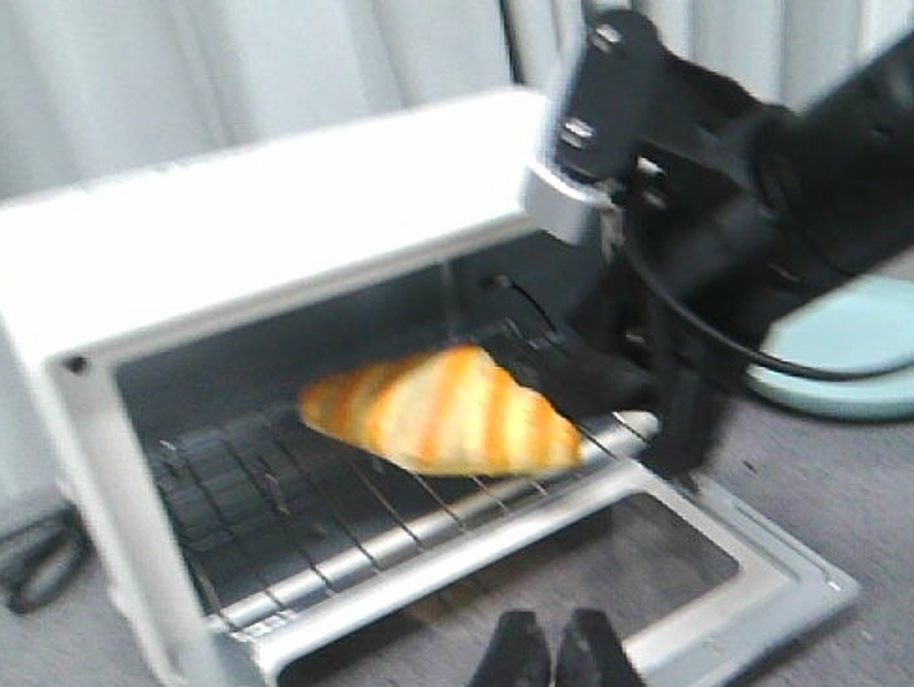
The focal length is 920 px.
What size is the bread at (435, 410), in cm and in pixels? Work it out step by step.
Physical span ≈ 14.0 cm
Endpoints: (299, 410), (555, 410)
Span in pixels = 555 − 299 = 256 px
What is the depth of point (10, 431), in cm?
59.7
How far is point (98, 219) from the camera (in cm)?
45.2
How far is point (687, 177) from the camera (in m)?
0.302
